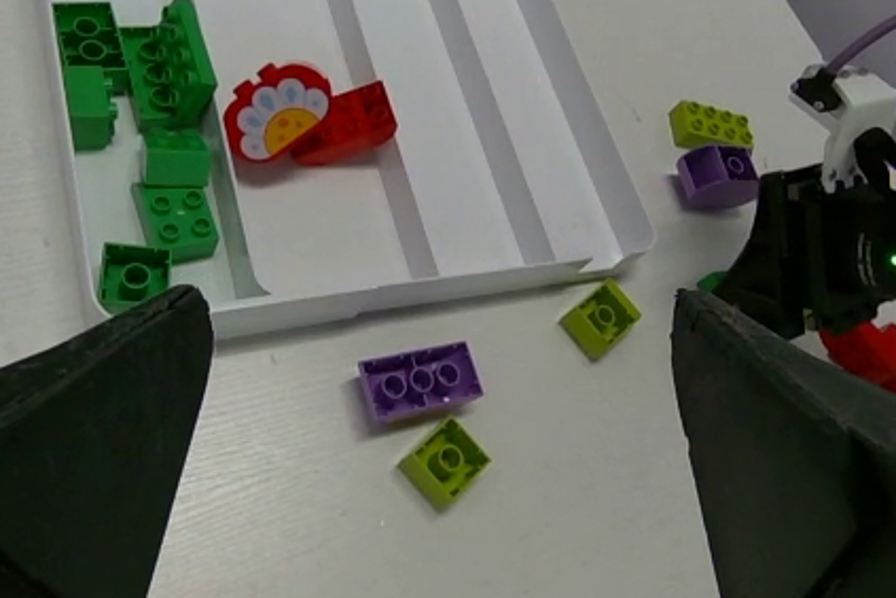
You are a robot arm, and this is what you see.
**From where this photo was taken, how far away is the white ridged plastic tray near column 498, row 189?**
54.5 cm.

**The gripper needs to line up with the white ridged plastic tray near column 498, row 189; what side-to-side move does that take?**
2.4 cm right.

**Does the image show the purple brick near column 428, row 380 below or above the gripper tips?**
Below.

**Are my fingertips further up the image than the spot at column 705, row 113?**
No.

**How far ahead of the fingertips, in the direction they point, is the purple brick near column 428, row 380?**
12.8 cm.

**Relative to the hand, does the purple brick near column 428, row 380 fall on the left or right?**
Left.

